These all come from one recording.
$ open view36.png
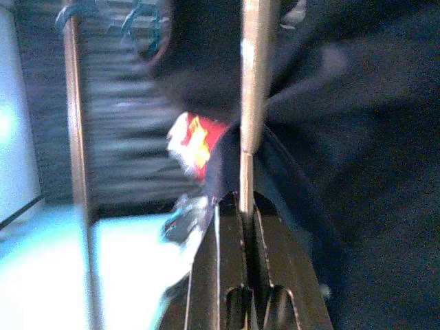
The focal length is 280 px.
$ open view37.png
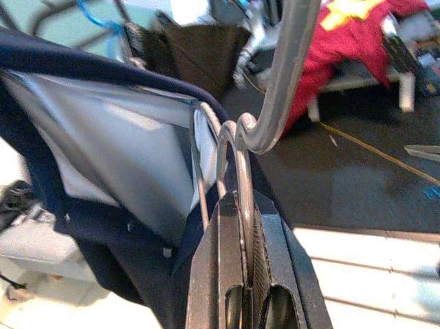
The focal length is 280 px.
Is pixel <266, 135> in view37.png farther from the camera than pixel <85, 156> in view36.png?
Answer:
no
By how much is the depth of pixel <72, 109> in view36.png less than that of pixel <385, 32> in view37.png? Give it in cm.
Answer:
75.1
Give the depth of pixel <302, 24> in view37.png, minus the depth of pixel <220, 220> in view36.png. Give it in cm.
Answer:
-2.5
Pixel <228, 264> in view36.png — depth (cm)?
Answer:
6.8
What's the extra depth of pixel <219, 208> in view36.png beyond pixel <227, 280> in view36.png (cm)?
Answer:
2.1
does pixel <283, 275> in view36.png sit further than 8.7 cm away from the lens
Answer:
no
